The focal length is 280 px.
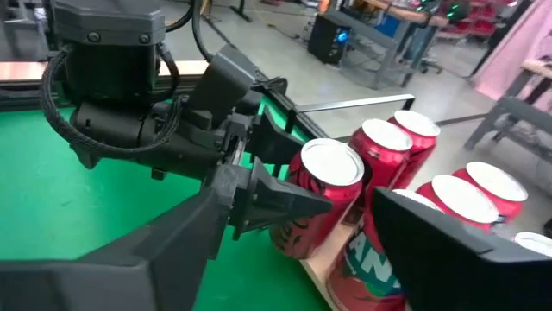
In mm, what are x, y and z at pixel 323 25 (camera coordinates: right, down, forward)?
(579, -1530, 3314)

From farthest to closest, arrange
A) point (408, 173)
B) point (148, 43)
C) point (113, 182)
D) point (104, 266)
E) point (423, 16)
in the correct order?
point (423, 16) > point (113, 182) > point (408, 173) > point (148, 43) > point (104, 266)

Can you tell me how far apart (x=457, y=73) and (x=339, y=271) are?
16.556ft

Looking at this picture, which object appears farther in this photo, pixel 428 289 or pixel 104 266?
pixel 428 289

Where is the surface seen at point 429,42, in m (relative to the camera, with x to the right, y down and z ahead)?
(1.783, -1.285, 3.197)

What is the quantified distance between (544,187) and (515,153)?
1.587ft

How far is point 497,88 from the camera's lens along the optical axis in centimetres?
383.1

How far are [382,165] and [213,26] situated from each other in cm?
382.5

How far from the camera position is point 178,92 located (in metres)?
0.578

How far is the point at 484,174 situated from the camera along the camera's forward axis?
27.9 centimetres

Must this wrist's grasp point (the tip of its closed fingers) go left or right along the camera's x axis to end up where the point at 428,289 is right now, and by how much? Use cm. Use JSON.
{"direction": "right", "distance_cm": 3.1}

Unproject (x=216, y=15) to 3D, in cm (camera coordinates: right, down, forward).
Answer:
(-85.2, -205.6, 414.4)

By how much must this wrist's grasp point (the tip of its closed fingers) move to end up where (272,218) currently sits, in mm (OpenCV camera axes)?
(-12, 31, 106)

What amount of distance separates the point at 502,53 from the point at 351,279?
4.928m

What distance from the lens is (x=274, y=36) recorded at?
3.955 metres

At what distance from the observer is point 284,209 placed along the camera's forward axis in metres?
0.211

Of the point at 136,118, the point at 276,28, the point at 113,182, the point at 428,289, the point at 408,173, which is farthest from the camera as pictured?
the point at 276,28

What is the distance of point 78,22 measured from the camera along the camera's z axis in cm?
15.5

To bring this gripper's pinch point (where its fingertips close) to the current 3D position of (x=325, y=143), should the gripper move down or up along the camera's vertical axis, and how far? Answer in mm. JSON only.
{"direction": "up", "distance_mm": 28}

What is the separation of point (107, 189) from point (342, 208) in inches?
12.09

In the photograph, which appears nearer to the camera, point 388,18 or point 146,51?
point 146,51

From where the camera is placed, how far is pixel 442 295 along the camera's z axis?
0.225 ft

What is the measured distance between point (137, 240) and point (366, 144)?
10.30 inches

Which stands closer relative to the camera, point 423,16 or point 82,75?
point 82,75

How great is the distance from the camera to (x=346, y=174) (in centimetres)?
23.4

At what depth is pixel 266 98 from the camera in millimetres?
665

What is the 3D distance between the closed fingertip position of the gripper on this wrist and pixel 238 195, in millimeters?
79
